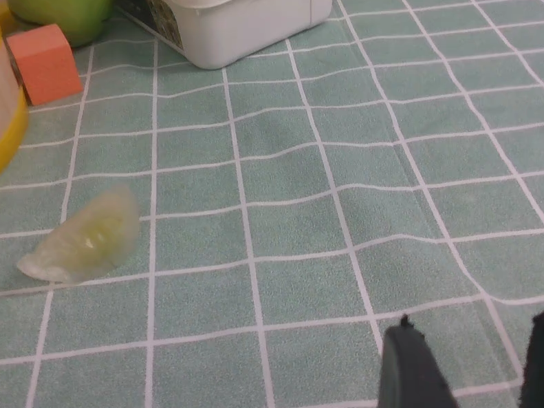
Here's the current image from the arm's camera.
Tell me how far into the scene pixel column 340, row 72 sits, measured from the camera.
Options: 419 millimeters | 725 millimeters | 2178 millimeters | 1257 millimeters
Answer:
419 millimeters
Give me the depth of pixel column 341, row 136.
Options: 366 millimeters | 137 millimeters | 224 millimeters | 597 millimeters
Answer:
366 millimeters
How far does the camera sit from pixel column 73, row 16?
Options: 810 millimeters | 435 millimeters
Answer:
435 millimeters
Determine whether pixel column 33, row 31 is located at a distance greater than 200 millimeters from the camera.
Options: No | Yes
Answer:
Yes
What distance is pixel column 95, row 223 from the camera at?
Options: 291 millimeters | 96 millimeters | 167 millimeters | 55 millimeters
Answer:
291 millimeters
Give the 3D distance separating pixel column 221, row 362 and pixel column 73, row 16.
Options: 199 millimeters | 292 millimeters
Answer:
292 millimeters
